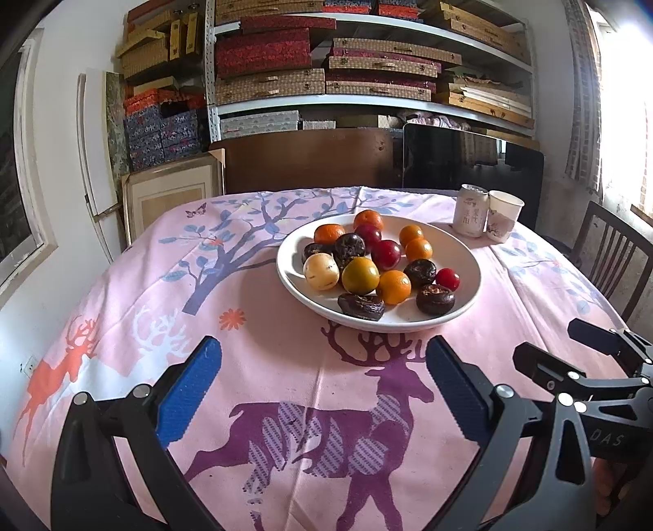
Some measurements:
distance from pixel (212, 323) to pixel (213, 286) (inches)? No need to be exact.
Answer:
~3 inches.
How far does the camera sit from pixel (198, 161) (inches)? No need to be exact.
Answer:
~41 inches.
How far do you reckon pixel (327, 313) is from pixel (302, 457) (inches)? No need to be exact.
Answer:
~5 inches.
Tell me how far into the scene pixel (212, 323) sits, measured from the camera. (Unit: inches) No need to be exact.
Answer:
~10 inches.
Distance of pixel (302, 457) from the lens (inches)? No need to be exact.
Answer:
~6 inches.
What's the z-distance of pixel (213, 286) from the camera (inches)? No need to be exact.
Answer:
~12 inches.
Find the distance between pixel (470, 272) and the camera. (Unit: inches) No need to be exact.
Answer:
~11 inches.
Distance of pixel (377, 284) from camera < 4 inches? (yes/no)
Answer:
No.
